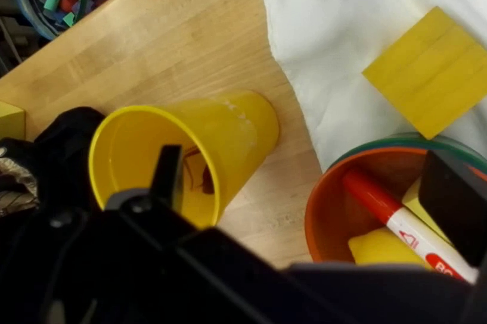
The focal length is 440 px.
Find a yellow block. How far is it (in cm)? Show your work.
Position in the image: (436, 72)
Edge pixels: (401, 37), (470, 108)
Size in the image = sqrt((470 - 401)**2 + (108 - 37)**2) = 99 px
Real size ~ 5.0 cm
Depth = focal length * real size / size in the image = 440 * 5.0 / 99 = 22.2 cm
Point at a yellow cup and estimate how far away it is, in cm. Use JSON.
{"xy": [233, 140], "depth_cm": 25.0}
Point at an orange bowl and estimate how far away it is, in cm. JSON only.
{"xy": [317, 206], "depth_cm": 27.0}
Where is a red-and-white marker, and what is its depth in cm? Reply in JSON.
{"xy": [418, 230], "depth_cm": 24.3}
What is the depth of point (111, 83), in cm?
39.9
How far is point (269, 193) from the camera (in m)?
0.350
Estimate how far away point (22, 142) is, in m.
0.401
